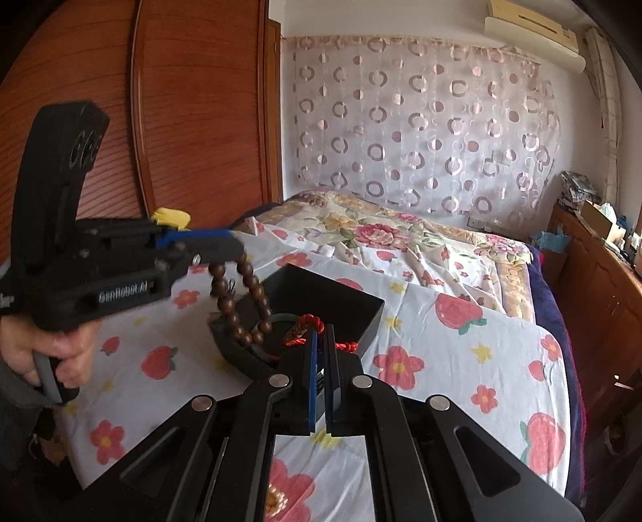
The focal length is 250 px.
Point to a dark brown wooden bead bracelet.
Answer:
(240, 304)

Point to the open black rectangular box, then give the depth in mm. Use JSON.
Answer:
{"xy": [353, 299], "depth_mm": 260}

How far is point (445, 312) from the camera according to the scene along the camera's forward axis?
30.8 cm

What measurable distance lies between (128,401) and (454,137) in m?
2.114

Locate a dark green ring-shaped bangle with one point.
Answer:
(280, 317)

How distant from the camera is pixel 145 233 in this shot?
0.145 meters

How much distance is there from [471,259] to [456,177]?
105.0 centimetres

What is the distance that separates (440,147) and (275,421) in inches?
79.78

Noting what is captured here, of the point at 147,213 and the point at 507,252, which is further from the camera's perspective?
the point at 507,252

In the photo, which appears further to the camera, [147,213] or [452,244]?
[452,244]

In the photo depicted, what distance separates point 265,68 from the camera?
0.947 metres

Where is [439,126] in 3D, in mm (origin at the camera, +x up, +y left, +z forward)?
(1089, -904, 1477)

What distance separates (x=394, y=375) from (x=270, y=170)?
4.313 ft

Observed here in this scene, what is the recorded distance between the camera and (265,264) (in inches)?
15.93

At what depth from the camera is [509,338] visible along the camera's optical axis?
256mm

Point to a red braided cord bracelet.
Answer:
(309, 325)

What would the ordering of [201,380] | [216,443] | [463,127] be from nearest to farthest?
[216,443] → [201,380] → [463,127]

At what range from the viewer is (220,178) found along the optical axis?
101.7cm

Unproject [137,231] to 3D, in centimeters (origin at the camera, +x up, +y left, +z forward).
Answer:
(2.9, 13.1, 14.1)

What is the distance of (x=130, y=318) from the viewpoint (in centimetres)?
28.7

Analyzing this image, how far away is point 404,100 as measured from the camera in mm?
1483
